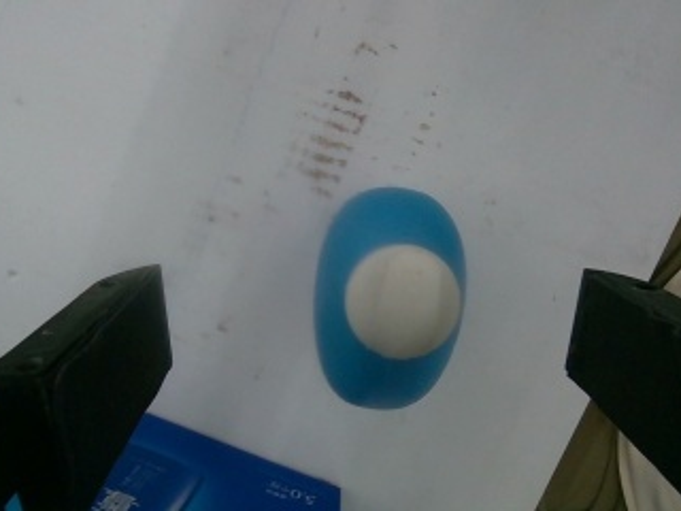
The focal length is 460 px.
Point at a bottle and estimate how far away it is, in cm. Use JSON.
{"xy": [392, 297], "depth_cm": 12.5}
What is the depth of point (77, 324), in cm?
7.2
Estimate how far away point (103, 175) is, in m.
0.32
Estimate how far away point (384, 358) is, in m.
0.14
